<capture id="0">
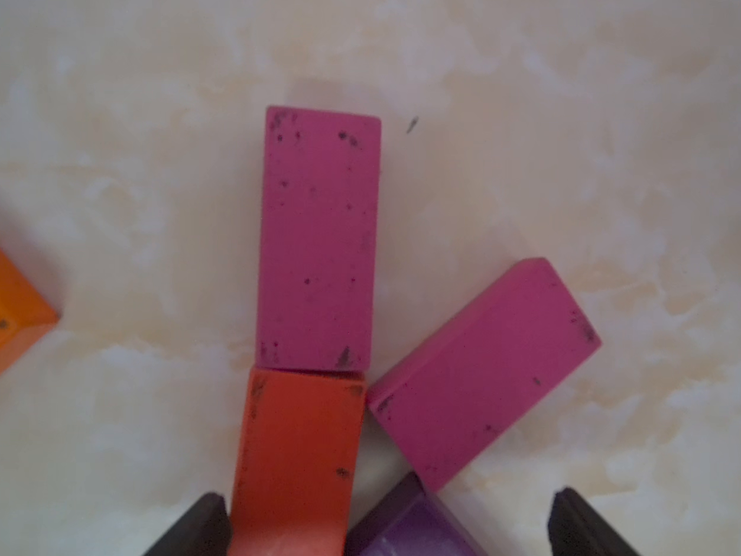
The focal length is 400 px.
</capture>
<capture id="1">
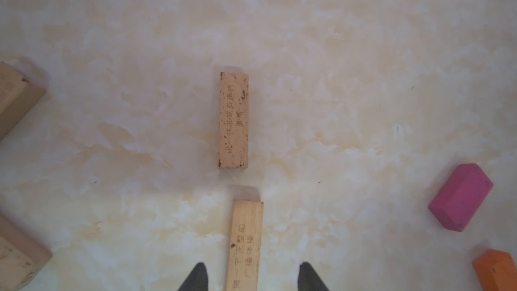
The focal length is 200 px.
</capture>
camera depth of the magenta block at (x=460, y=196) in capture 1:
0.192 m
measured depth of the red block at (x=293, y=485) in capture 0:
0.102 m
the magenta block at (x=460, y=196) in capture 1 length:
0.065 m
